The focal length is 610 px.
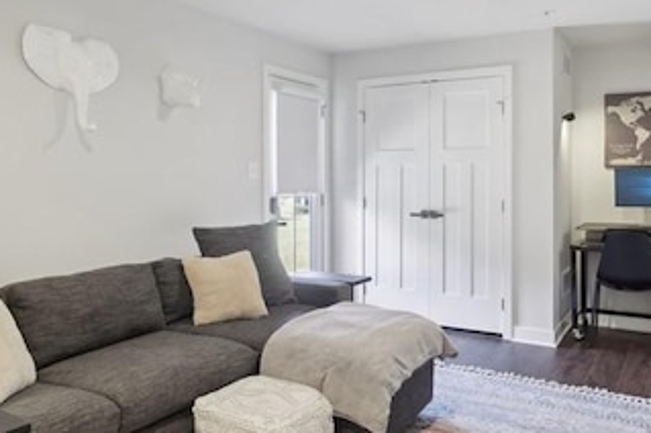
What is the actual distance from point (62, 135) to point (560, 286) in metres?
3.83

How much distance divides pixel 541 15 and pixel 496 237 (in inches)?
67.9

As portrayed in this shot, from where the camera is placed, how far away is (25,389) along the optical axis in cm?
228

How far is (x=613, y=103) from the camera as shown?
522 centimetres

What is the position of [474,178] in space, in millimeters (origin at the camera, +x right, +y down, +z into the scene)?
(1214, -317, 4955)

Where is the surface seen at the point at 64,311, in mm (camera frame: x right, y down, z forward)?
(-1160, 416, 2695)

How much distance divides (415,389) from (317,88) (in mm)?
3029

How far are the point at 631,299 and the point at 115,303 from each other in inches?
170

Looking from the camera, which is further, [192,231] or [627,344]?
[627,344]

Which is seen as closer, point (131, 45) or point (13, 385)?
point (13, 385)

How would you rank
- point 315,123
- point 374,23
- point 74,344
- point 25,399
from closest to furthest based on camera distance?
1. point 25,399
2. point 74,344
3. point 374,23
4. point 315,123

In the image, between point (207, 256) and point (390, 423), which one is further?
point (207, 256)

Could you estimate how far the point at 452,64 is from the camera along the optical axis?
4966 millimetres

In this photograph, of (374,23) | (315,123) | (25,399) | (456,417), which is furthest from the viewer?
(315,123)

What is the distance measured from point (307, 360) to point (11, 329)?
1232mm

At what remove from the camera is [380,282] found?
5.43m

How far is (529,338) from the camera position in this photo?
4800mm

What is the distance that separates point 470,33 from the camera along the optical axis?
4.74 metres

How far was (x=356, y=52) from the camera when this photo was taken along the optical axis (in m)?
5.39

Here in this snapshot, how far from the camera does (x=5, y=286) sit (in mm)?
2761

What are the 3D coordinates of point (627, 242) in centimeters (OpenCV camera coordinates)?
(228, 18, 463)

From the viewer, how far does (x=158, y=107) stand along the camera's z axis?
3.68m

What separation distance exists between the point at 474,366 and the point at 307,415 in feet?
6.91
